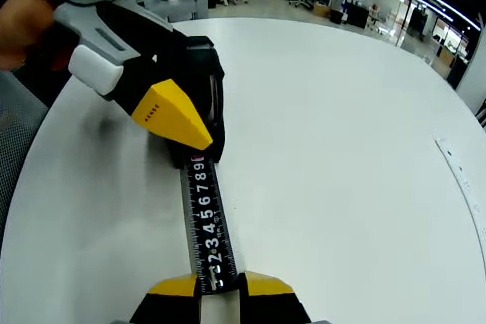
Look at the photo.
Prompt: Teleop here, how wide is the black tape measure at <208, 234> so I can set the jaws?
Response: 23 millimeters

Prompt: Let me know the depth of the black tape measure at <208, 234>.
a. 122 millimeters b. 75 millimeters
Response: a.

